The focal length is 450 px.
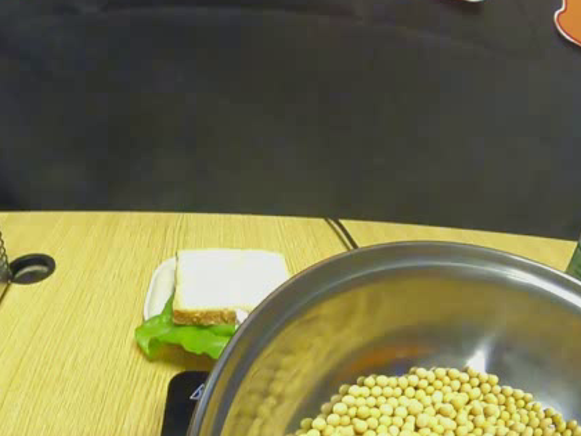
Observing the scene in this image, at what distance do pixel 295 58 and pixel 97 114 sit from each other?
0.267 meters

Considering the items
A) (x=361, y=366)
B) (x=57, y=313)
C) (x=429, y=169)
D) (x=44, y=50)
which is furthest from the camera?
(x=429, y=169)

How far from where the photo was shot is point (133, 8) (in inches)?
17.74

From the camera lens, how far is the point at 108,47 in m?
0.473

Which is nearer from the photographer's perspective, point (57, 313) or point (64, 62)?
point (57, 313)

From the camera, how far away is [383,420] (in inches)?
8.09

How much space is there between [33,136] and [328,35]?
422 mm

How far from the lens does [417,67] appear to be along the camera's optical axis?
0.536 m

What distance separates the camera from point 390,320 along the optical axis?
0.232 metres

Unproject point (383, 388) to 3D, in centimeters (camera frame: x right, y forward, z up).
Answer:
(5.8, 22.6, -10.2)

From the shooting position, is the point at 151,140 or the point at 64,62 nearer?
the point at 64,62

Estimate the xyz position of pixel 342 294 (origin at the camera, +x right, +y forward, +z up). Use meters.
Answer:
(0.025, 0.201, -0.038)

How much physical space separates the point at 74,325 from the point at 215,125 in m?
0.338

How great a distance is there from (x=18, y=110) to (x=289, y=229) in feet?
1.360

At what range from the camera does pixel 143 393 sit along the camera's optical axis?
0.288 metres

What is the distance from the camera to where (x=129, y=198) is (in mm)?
599

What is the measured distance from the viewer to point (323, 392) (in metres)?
0.212

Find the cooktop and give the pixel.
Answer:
[179,435]
